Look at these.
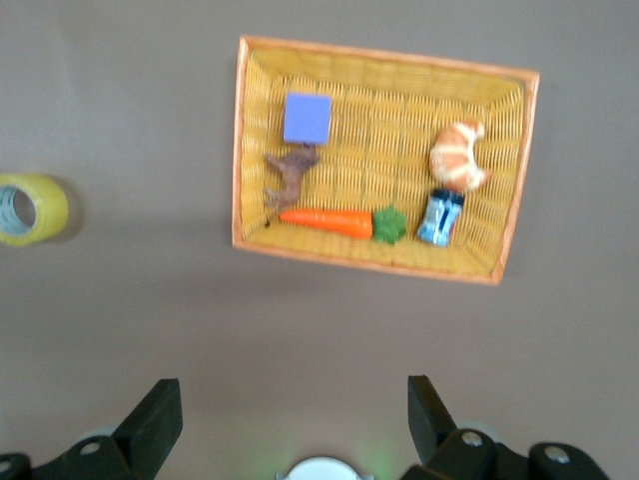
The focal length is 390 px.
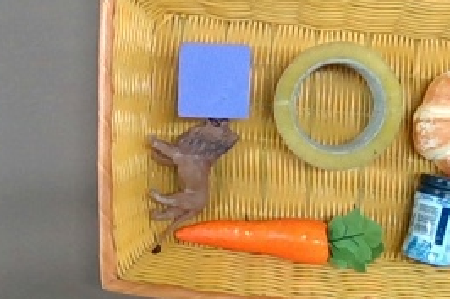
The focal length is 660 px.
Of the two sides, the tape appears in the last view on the right.
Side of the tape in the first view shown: left.
